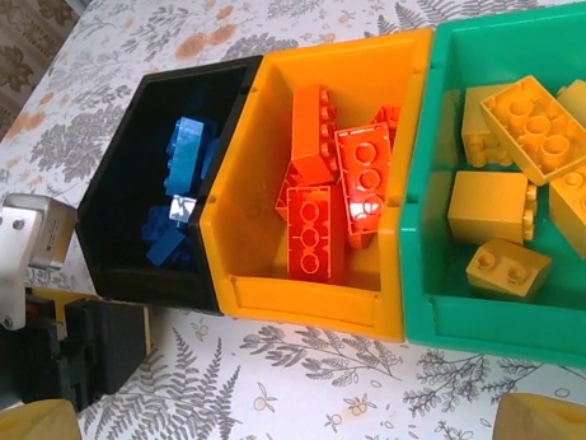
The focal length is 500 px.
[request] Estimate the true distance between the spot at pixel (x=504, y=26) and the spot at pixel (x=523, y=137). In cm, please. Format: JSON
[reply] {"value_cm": 6.3}
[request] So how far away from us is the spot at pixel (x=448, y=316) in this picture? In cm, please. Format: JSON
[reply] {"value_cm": 24.5}
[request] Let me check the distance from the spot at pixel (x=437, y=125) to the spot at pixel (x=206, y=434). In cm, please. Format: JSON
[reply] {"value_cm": 23.5}
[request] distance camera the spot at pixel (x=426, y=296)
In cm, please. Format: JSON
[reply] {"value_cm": 24.6}
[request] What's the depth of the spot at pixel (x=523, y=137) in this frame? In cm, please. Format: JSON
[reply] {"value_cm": 27.0}
